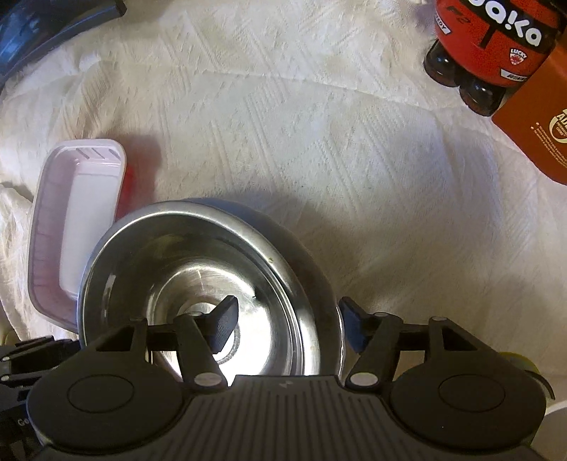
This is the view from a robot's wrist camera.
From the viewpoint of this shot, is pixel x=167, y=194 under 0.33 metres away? yes
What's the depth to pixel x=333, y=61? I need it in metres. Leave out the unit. 0.201
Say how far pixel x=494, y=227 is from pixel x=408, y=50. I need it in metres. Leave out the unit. 0.186
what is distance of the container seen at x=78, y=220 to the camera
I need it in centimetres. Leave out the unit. 21.9
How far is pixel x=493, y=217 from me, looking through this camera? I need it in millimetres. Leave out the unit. 172
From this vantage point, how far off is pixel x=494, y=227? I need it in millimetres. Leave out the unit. 171
